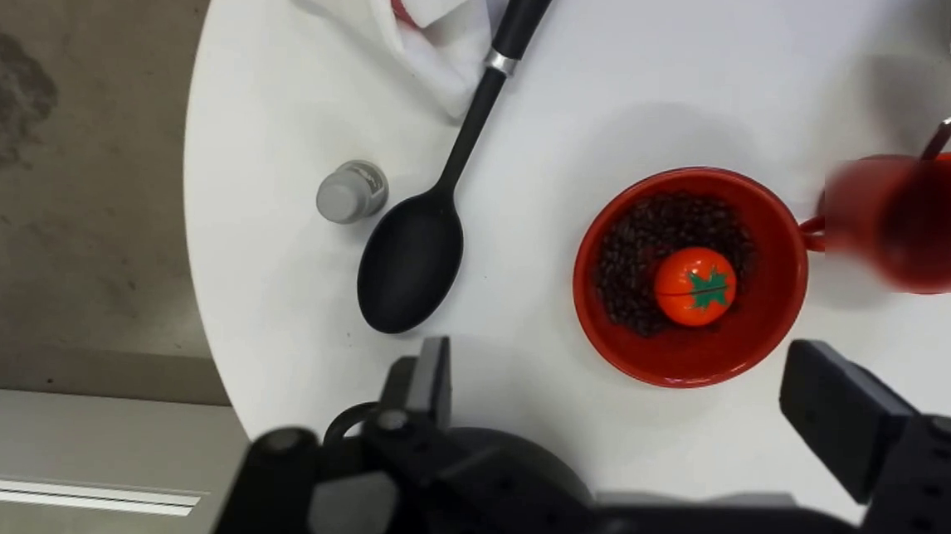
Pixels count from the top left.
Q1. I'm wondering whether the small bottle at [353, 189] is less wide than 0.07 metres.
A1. Yes

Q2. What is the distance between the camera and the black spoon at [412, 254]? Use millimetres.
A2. About 474 millimetres from the camera.

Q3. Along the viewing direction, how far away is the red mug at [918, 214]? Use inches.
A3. About 17.3 inches from the camera.

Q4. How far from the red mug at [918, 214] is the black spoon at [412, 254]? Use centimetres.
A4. About 37.2 centimetres apart.

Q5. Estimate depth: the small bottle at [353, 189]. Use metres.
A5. 0.430 metres or so.

